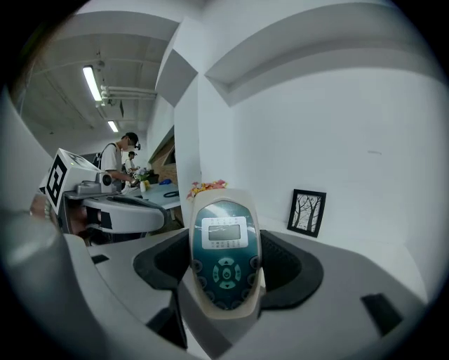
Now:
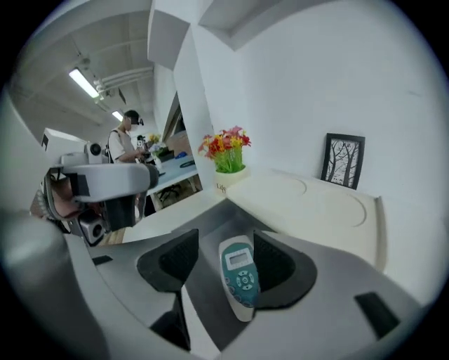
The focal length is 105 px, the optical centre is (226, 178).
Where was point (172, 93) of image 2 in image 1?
[169, 124]
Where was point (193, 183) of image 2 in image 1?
[173, 212]
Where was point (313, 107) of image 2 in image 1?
[285, 166]
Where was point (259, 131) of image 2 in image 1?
[240, 179]
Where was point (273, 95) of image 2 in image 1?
[254, 152]
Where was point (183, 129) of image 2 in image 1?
[173, 162]
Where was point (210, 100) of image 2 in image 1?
[202, 150]
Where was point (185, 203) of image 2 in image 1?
hidden
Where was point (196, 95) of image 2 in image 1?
[190, 140]
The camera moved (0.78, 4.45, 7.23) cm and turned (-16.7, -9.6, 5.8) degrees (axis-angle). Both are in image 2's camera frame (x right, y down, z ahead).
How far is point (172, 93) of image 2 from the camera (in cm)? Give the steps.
Same point in image 1: (169, 124)
Lens distortion: too large to triangulate
Estimated depth ≈ 82.9 cm
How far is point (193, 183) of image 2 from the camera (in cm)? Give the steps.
Same point in image 1: (173, 212)
Lens distortion: too large to triangulate
Estimated depth ≈ 180.4 cm
